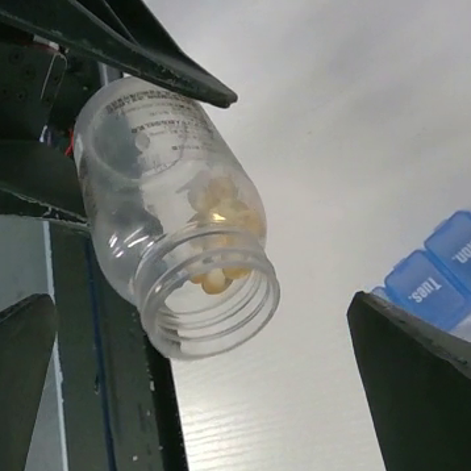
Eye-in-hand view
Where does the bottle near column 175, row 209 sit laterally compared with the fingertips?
0.3 inches left
